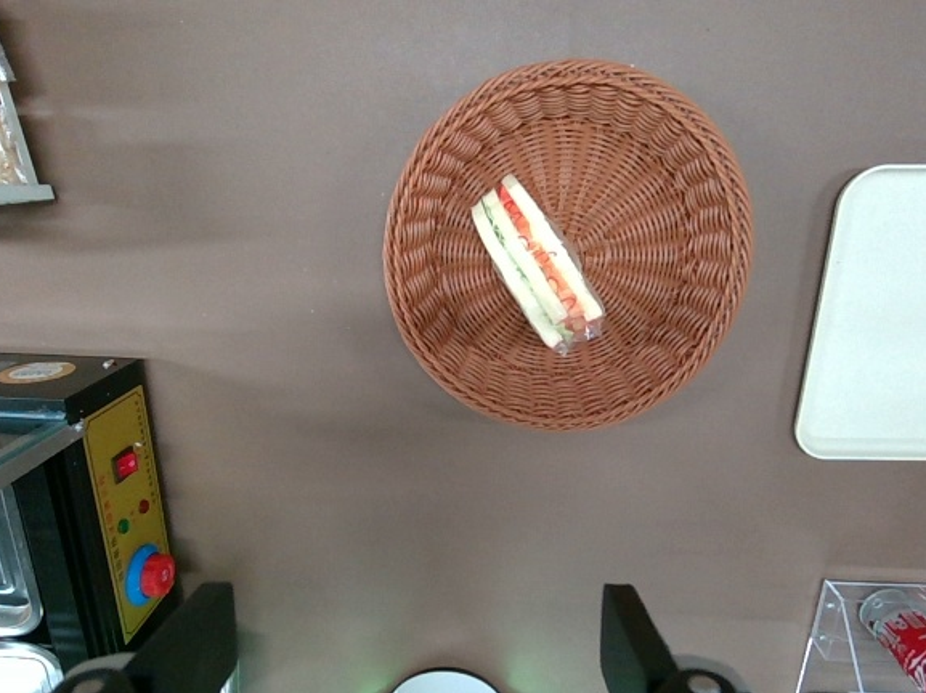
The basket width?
About 29.0 cm.

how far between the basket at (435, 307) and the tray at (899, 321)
About 41.5 cm.

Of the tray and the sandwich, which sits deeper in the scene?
The tray.

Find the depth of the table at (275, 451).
About 63.1 cm.

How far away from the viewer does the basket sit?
About 54.9 cm.

